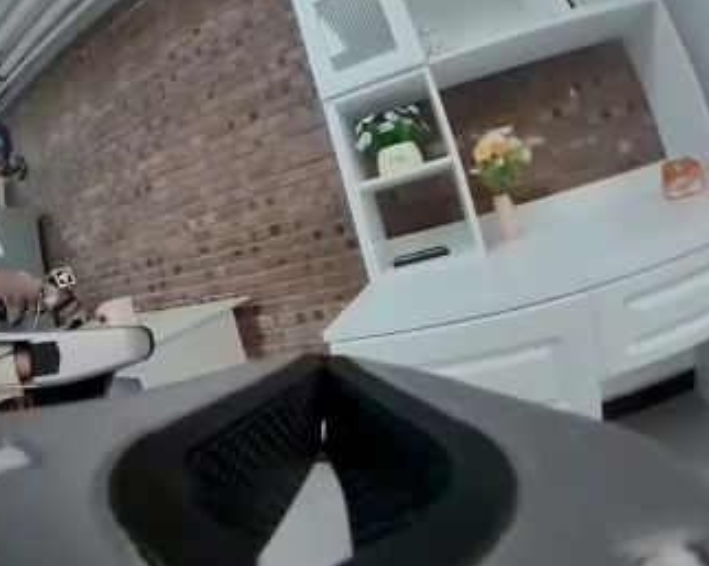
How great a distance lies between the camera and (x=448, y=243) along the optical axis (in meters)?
1.013

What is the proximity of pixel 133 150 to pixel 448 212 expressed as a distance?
4.903ft

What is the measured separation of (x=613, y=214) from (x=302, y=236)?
3.259ft

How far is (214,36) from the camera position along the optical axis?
1.119 metres

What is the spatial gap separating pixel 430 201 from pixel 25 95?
9.748 ft

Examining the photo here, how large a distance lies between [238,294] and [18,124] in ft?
7.763

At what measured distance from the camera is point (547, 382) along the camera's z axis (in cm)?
46.7

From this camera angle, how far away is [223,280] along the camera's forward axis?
135.7cm

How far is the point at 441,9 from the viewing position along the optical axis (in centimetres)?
85.3

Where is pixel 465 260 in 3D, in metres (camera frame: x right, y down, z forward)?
(0.266, -0.046, 0.790)

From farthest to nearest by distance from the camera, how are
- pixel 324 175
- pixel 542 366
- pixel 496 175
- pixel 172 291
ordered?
1. pixel 172 291
2. pixel 324 175
3. pixel 496 175
4. pixel 542 366

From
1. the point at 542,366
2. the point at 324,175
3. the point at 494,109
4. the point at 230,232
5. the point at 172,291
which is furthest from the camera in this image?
the point at 172,291

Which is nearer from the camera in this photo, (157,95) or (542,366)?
(542,366)

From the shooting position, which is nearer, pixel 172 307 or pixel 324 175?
pixel 324 175

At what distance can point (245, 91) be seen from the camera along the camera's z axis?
3.767 ft

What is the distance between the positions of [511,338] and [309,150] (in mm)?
973

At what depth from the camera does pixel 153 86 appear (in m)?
1.243

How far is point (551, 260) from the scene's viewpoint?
59.0 centimetres

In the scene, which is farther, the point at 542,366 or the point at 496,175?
the point at 496,175

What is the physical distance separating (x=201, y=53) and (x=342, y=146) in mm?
983

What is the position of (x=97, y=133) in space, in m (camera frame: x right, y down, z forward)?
(-1.419, -0.745, 1.384)

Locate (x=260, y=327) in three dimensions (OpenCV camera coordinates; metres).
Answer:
(-0.377, 0.189, 1.357)

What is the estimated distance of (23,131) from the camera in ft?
5.233
